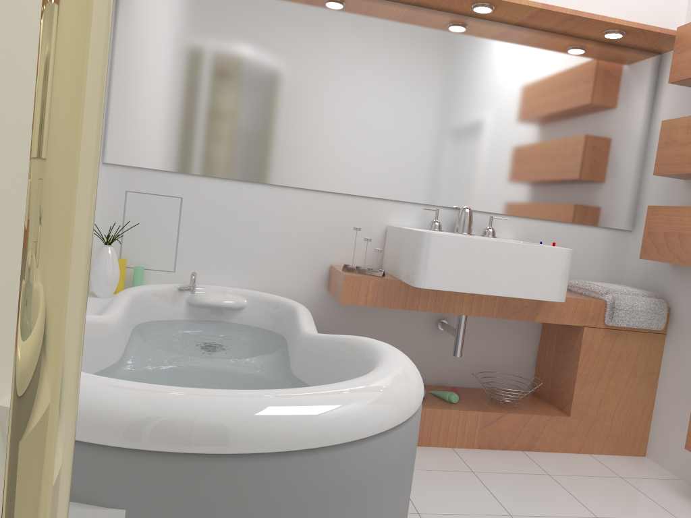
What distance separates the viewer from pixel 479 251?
7.65ft

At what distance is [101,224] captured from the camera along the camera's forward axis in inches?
102

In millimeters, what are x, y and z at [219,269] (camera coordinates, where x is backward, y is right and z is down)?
(-2695, -567, 47)

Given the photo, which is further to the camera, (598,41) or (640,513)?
(598,41)

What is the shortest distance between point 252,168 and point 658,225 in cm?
181

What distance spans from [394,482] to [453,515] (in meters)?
1.00

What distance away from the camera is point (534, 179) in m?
2.92

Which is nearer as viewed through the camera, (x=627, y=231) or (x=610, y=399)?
(x=610, y=399)

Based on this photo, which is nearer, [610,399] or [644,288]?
[610,399]

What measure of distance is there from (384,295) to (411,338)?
51 cm

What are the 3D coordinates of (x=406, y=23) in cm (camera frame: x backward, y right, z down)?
(-273, 28, -107)

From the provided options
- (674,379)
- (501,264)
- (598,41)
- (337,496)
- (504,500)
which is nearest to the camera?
(337,496)

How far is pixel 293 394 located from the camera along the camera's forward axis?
1004 mm

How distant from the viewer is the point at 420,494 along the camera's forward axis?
6.98ft

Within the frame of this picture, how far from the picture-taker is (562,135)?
2922 mm

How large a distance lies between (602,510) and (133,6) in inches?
107

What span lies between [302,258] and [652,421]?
179cm

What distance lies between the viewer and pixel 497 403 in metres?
2.76

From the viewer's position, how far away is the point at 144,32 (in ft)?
8.29

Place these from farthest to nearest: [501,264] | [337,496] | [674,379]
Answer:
[674,379]
[501,264]
[337,496]

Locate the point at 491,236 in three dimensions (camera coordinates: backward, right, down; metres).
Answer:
(-2.80, 0.68, -0.11)

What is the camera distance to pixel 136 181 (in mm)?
2592

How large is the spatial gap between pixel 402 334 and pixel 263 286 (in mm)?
708
